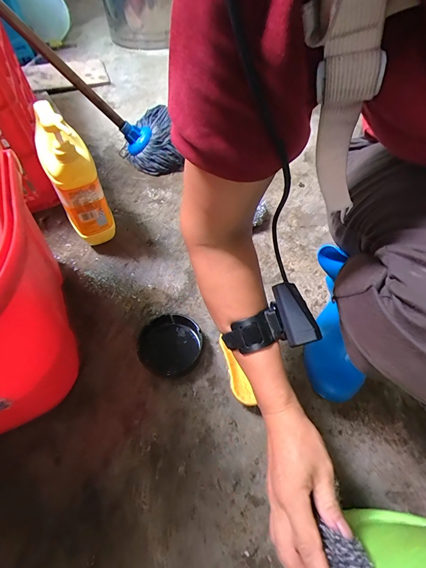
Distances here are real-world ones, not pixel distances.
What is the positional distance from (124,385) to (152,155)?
0.54m

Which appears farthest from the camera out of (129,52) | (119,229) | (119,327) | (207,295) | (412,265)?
(129,52)

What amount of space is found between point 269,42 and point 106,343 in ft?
1.53

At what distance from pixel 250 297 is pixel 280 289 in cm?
3.4

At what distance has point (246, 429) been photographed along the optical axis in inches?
17.18

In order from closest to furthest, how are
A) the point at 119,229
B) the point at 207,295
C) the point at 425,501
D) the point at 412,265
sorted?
the point at 412,265
the point at 207,295
the point at 425,501
the point at 119,229

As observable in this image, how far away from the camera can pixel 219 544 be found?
0.37 metres

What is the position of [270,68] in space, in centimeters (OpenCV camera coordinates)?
(2.9, -10.8, 15.2)

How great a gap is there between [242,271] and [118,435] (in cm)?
30.0

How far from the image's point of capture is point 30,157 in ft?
1.98

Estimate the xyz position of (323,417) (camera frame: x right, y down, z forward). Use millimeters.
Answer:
(160, 193, 442)

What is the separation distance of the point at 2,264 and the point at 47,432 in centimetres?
32.7

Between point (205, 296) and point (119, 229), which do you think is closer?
point (205, 296)

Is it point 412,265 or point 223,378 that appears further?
point 223,378

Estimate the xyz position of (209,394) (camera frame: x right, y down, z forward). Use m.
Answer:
(-0.006, 0.167, 0.461)

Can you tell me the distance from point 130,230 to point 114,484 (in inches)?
17.69

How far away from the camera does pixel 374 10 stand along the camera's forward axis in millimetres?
131

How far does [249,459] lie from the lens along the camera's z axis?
0.42m

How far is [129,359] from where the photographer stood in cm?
49.3

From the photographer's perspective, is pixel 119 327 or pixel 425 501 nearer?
pixel 425 501

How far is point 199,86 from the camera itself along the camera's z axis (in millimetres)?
175

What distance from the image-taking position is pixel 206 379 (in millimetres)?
475

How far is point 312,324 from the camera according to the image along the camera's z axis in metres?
0.32
